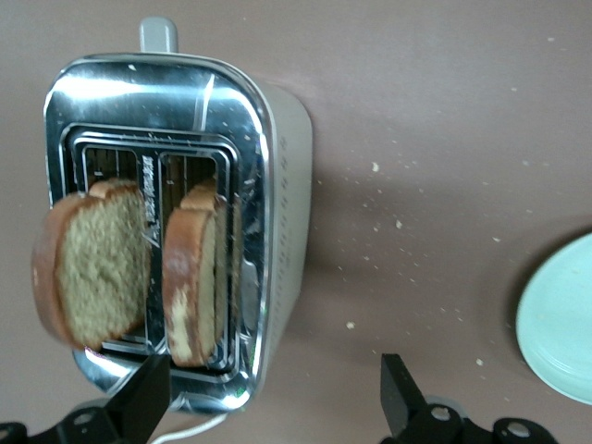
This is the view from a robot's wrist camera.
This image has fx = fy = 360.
The direction the blue plate seen at 553,319 must move sideways to be horizontally centred in the image is left.
Measured against the blue plate seen at 553,319, the bread slice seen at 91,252 falls to the left in the image.
Moving the blue plate seen at 553,319 over to the toaster requires a horizontal shift in the frame to the left.
